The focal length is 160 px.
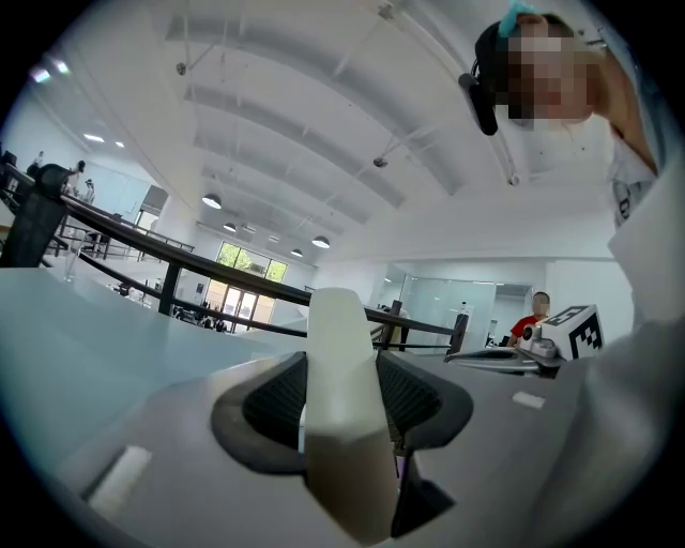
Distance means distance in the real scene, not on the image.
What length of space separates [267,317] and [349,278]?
4.470 meters

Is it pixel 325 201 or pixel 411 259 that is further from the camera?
pixel 325 201

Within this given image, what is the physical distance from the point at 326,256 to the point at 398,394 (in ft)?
22.892

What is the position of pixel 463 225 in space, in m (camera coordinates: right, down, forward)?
(2.217, -0.875, 2.488)

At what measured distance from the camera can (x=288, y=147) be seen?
311.8 centimetres

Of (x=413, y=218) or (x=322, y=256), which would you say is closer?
(x=413, y=218)

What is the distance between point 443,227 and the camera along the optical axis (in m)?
2.857

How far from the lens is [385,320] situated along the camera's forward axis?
3.850ft

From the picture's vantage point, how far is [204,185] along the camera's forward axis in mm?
4331

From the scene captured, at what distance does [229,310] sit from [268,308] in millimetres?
1845

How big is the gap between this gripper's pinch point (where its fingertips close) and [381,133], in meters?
3.366

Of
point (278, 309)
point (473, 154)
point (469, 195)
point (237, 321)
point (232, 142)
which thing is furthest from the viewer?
point (278, 309)

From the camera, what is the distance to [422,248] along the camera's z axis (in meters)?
3.184

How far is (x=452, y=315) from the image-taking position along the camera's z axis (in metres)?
3.878

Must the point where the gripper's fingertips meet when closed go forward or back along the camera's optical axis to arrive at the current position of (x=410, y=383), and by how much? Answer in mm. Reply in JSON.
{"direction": "back", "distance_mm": 45}

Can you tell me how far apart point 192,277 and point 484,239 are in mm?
9501

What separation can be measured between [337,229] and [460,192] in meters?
4.479

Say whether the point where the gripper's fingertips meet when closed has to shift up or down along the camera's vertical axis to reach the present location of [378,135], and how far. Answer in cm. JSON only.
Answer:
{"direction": "up", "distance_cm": 251.4}

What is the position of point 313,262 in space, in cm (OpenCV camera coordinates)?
(-132.1, -46.0, 712.3)

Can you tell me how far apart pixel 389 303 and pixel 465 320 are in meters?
3.351

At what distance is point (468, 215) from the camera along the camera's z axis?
244.0 centimetres

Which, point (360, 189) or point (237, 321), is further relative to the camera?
point (360, 189)

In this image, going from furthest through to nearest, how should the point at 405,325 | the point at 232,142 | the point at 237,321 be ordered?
the point at 232,142 > the point at 405,325 > the point at 237,321

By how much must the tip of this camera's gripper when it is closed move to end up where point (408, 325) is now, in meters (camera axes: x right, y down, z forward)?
(0.568, 0.412, 1.214)

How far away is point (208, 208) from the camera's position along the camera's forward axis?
526.0 cm

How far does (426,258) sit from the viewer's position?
302.0 centimetres

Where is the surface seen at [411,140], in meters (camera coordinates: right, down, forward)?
(1.143, -2.201, 2.118)
